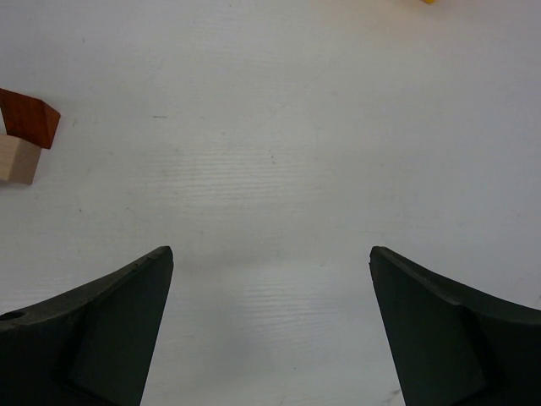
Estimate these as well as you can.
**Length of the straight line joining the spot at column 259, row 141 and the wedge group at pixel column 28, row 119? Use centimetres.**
around 16.3 centimetres

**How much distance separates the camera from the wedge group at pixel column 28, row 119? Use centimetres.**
around 22.6 centimetres

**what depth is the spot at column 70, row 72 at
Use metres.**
around 0.245 metres

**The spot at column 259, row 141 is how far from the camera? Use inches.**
around 10.7 inches

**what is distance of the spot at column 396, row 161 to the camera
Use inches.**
around 11.6 inches

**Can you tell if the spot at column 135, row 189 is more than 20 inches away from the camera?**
no

